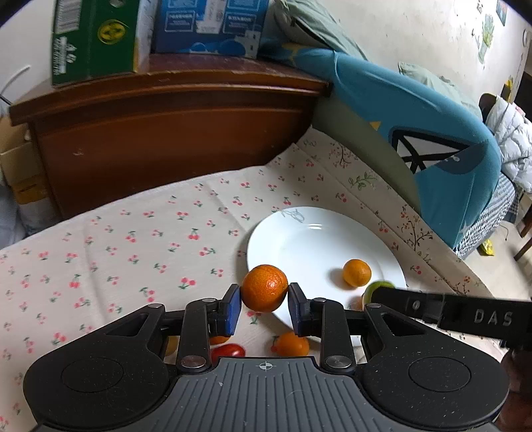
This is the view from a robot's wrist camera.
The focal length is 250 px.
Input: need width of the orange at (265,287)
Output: 2.6 cm.
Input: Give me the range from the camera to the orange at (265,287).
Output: 13.9 cm.
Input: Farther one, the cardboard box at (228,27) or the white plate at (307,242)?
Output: The cardboard box.
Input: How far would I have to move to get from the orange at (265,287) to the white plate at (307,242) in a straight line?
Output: 18.6 cm.
